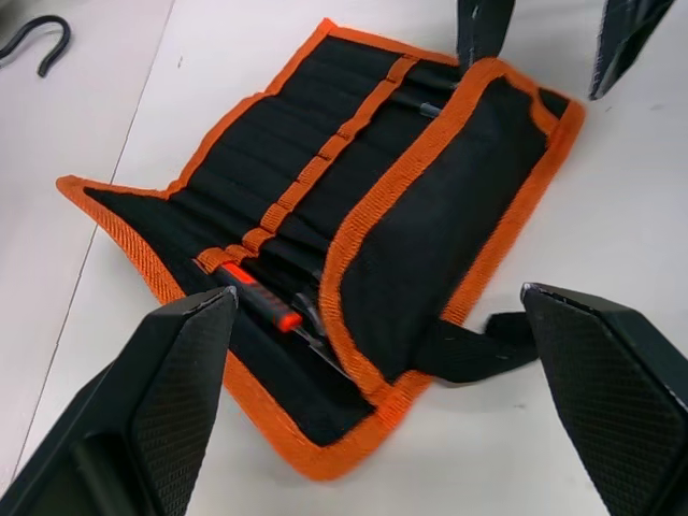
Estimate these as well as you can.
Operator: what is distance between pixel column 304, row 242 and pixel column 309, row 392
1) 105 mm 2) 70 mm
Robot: 2) 70 mm
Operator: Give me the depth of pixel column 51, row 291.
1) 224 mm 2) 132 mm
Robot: 1) 224 mm
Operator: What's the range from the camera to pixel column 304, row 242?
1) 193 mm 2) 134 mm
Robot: 1) 193 mm
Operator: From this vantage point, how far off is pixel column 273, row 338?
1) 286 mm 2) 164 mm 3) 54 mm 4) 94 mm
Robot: 2) 164 mm
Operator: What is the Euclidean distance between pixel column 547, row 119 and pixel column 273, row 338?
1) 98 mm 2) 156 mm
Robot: 2) 156 mm
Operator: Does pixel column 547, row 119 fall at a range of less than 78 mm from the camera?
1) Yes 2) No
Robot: 2) No
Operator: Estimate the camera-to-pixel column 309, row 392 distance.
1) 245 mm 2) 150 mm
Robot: 2) 150 mm
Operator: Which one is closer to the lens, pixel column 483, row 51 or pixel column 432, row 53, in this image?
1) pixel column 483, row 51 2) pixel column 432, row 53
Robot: 1) pixel column 483, row 51
